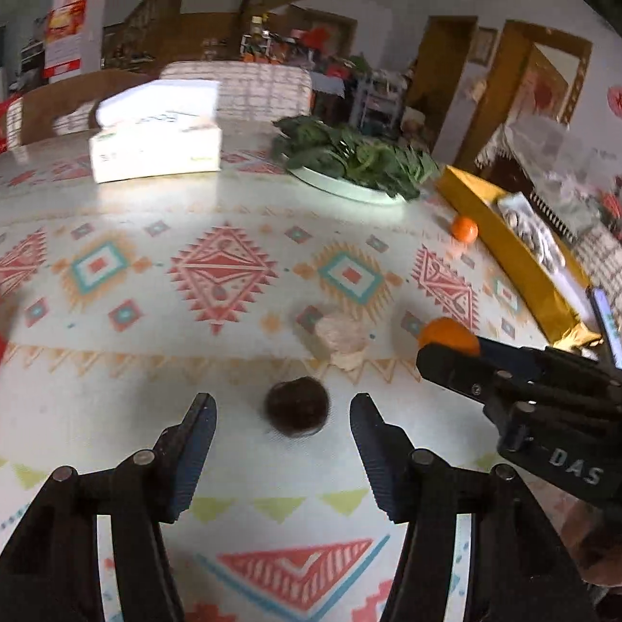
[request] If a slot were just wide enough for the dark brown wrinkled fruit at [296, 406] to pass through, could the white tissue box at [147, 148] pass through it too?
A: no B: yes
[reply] A
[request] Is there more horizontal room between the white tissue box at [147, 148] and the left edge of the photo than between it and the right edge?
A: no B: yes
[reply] A
